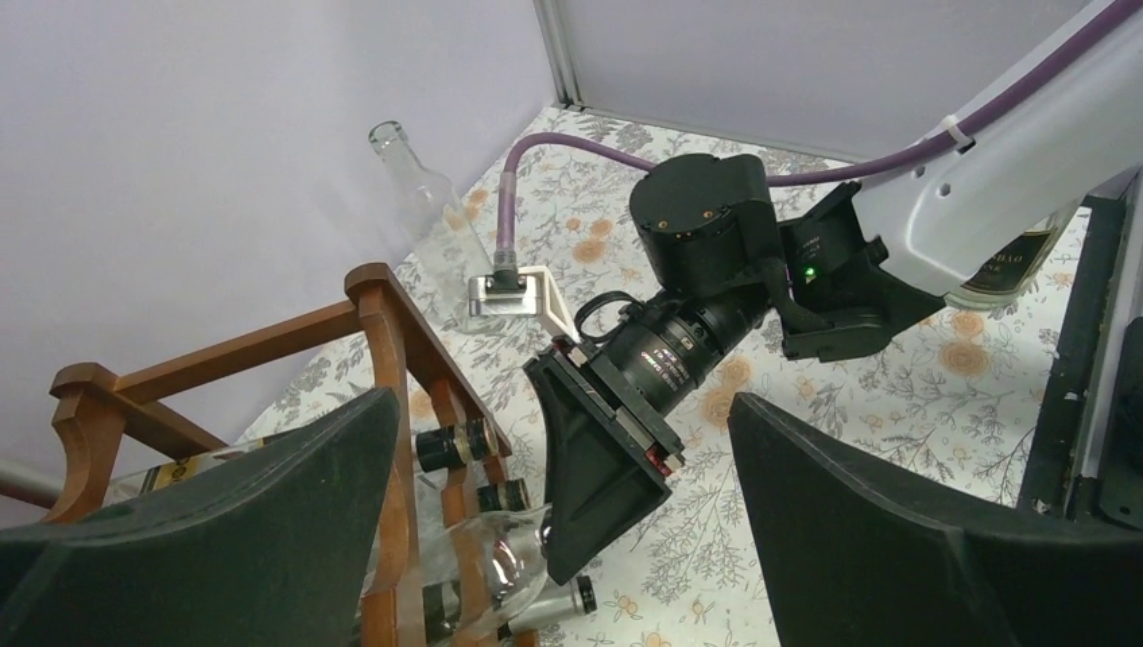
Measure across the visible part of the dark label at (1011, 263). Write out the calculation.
Physical size ~ 7.5 cm
Edge pixels: (982, 293), (1044, 231)
Size in pixels = sqrt((1044 - 982)**2 + (293 - 231)**2) = 88 px
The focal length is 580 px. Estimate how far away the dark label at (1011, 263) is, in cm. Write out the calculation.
Distance from the camera = focal length * physical size / size in pixels = 580 * 7.5 / 88 = 49.4 cm
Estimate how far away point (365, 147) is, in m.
0.684
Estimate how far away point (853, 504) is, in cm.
8.6
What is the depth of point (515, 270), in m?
0.316
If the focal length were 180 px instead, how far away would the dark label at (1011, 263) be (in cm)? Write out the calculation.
Distance from the camera = focal length * physical size / size in pixels = 180 * 7.5 / 88 = 15.3 cm
